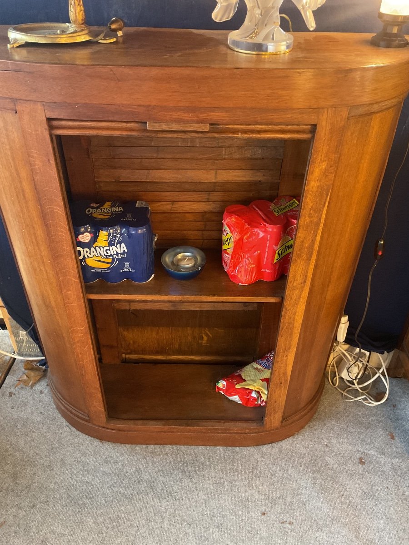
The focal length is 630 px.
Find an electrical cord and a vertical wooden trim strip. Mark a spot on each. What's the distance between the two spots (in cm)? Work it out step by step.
Electrical cord: pixel (362, 321), depth ≈ 182.0 cm
Vertical wooden trim strip: pixel (306, 254), depth ≈ 136.2 cm
Offset across the image ≈ 29.8 cm
Depth offset = 182.0 - 136.2 = 45.8 cm
Distance = √(offset across the image² + depth offset²) = √(29.8² + 45.8²) = 54.6 cm
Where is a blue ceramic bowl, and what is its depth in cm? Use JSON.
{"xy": [183, 262], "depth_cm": 154.0}
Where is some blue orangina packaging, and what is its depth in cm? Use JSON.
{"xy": [114, 240], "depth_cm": 143.2}
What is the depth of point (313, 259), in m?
1.377
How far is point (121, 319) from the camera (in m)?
1.801
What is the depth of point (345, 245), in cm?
141.7
